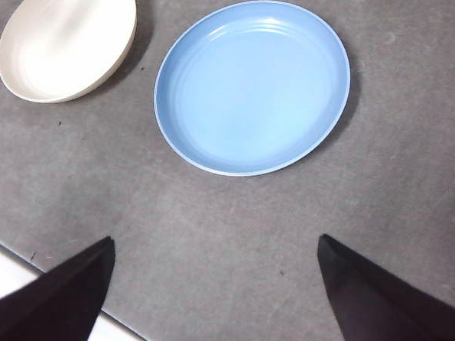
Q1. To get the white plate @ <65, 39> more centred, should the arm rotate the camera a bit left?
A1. yes

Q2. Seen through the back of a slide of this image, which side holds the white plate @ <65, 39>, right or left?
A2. right

